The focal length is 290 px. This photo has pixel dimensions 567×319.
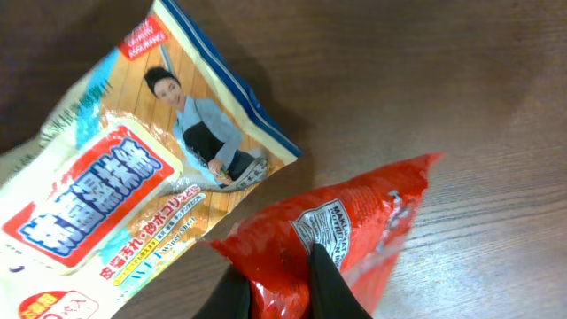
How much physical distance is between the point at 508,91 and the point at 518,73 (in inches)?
0.90

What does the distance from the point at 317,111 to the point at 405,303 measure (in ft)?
0.646

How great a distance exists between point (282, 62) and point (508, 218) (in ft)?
0.913

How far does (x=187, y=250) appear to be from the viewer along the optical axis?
8.59 inches

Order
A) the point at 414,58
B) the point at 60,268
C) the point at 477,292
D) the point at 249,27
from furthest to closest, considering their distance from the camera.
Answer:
the point at 477,292 → the point at 414,58 → the point at 249,27 → the point at 60,268

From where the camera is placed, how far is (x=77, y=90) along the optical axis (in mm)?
170

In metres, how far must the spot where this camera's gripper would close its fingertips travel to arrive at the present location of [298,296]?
0.016

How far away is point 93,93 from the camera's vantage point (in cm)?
16.9

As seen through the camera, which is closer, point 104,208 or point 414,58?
point 104,208

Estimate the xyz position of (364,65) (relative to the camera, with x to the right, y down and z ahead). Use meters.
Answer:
(0.069, -0.081, 0.246)

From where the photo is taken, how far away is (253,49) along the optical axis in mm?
223

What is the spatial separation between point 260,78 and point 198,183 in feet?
0.312

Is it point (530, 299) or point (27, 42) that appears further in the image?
point (530, 299)

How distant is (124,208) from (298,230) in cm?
13.7

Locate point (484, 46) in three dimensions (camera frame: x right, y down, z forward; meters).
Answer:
(0.193, -0.110, 0.275)

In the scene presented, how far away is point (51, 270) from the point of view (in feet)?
0.549

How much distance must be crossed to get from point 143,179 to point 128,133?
0.030 metres

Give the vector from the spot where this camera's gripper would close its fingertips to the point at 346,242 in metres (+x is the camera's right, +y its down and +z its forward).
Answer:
(0.024, -0.004, 0.009)

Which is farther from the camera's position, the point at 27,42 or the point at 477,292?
the point at 477,292

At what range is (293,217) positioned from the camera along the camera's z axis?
0.302 feet

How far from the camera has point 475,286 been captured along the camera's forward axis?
0.287 metres

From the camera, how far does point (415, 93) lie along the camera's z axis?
0.259m

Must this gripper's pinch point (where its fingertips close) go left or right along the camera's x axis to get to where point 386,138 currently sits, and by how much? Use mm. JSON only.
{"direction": "right", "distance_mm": 92}

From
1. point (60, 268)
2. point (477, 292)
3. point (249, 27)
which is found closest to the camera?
point (60, 268)

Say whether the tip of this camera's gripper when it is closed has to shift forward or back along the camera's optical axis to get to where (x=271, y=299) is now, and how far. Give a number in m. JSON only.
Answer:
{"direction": "back", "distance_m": 0.019}

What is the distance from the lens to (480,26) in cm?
27.3

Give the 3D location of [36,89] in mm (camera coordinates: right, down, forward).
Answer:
(-165, -47, 190)
